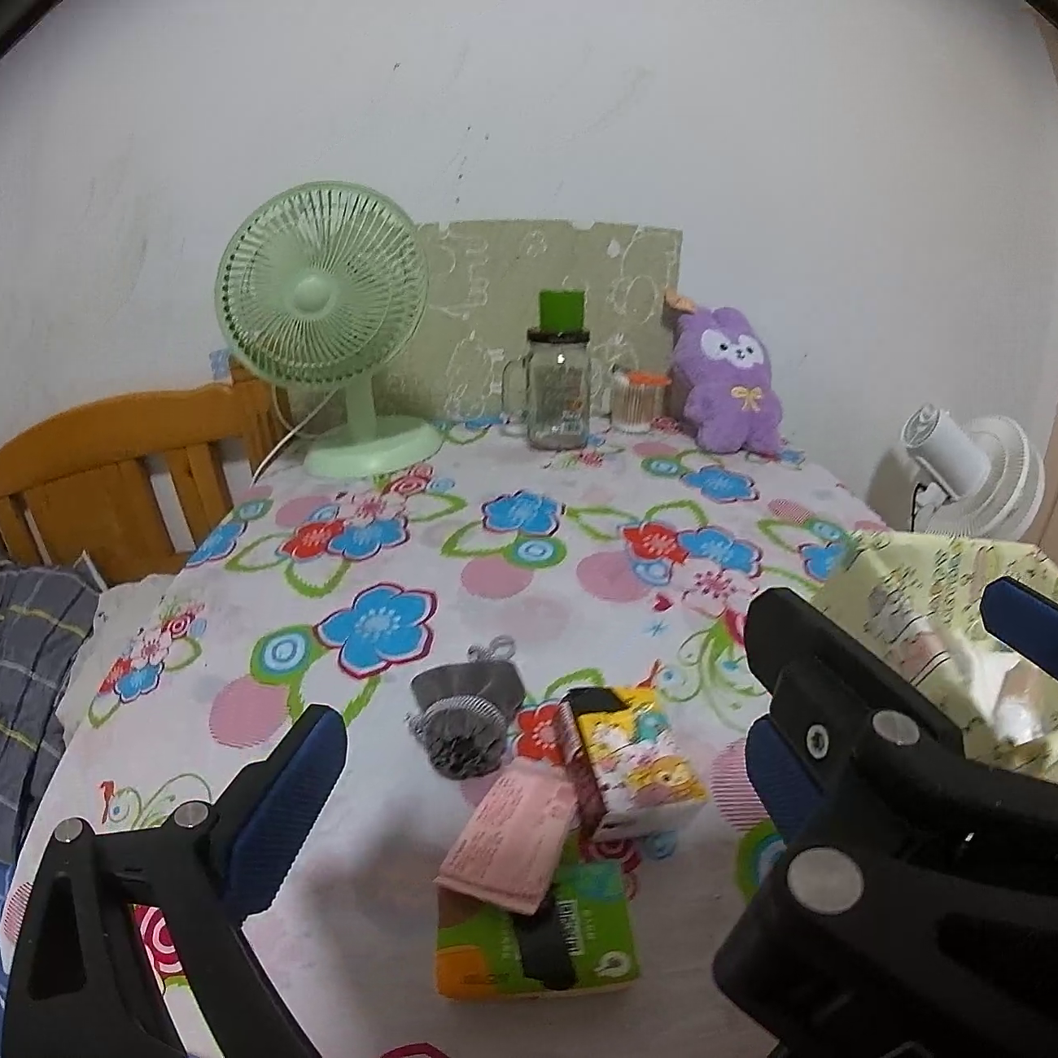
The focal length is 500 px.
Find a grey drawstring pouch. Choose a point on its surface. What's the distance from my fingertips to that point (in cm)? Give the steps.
Where the fingertips would meet: at (542, 700), depth ~ 13.1 cm
Grey drawstring pouch: at (461, 717), depth ~ 21.9 cm
Forward = object depth - fingertip depth = 21.9 - 13.1 = 8.8 cm
Right of the fingertips ~ -3.7 cm
Down from the fingertips ~ 3.2 cm
Total distance = sqrt(forward**2 + right**2 + down**2) = sqrt(8.8**2 + (-3.7)**2 + 3.2**2) = 10.1 cm
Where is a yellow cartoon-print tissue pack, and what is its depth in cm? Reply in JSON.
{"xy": [640, 766], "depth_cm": 20.5}
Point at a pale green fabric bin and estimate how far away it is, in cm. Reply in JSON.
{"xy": [946, 587], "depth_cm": 24.3}
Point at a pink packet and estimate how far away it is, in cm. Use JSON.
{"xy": [506, 839], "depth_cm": 17.9}
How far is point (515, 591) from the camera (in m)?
0.358
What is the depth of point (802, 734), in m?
0.070
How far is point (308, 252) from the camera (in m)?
0.353
